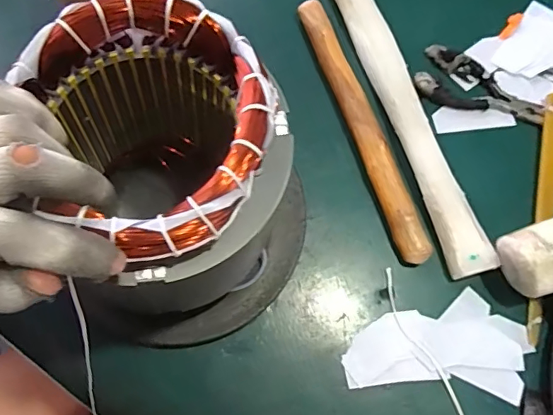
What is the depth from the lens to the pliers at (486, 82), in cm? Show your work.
Edges: (416, 72), (543, 121)
Physical size across the view: about 11.9 cm
Size in the image = sqrt((543 - 416)^2 + (121 - 72)^2) = 136 px
Focal length: about 490 px
Distance from the camera = focal length * physical size / size in the image = 490 * 11.9 / 136 = 42.9 cm
